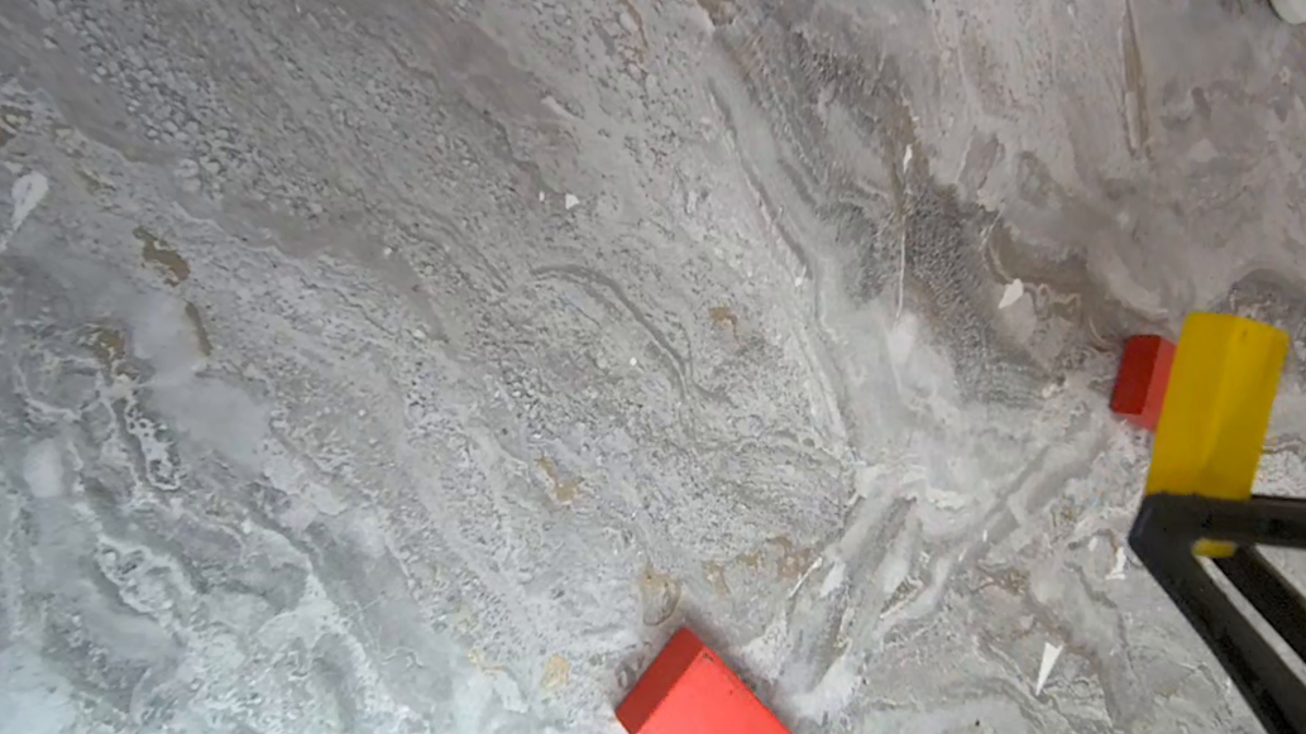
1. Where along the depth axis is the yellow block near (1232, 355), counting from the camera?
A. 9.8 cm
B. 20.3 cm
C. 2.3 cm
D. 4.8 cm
B.
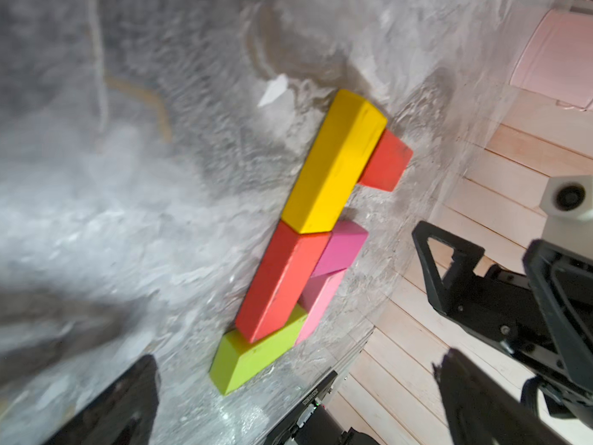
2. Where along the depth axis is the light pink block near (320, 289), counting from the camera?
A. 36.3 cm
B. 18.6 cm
B.
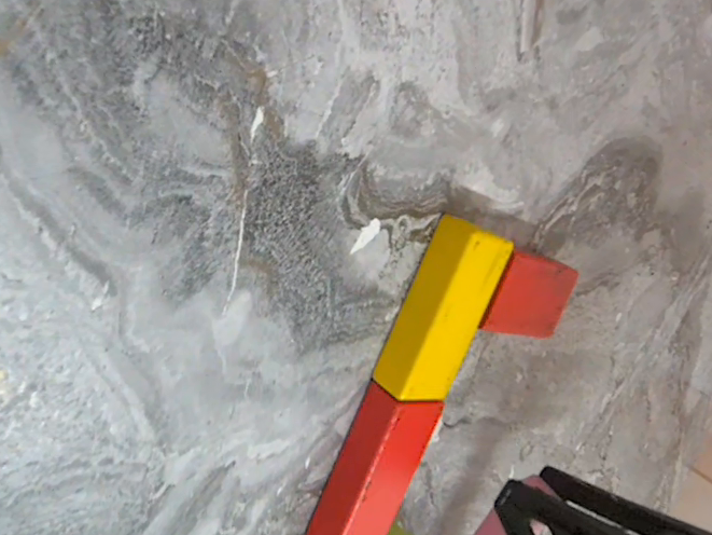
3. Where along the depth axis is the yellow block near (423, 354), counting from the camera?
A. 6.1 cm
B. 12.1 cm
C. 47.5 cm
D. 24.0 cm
D.
